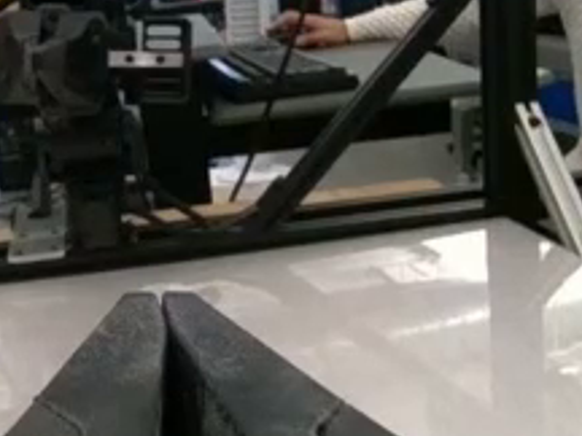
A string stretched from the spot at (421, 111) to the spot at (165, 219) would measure 39.0 cm.
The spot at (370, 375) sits 54.3 cm from the camera.
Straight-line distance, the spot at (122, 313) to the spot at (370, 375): 45.7 cm.
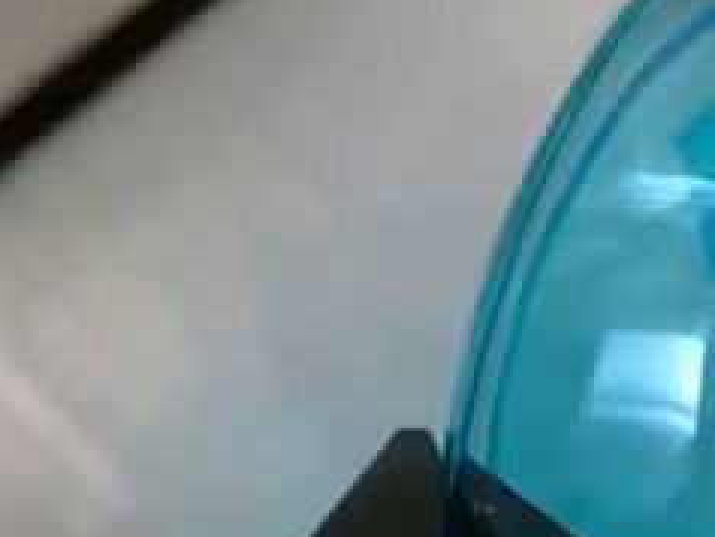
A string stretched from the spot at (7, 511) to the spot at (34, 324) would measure 3.7 cm.
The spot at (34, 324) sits 19.7 cm from the camera.
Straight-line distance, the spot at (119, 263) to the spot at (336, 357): 5.3 cm.
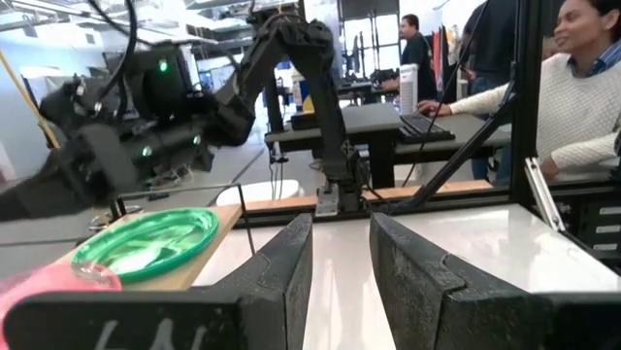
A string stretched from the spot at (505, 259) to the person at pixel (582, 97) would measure 79.3 cm.
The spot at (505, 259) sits 49.1 cm from the camera.
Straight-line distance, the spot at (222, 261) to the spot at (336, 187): 35.2 cm.
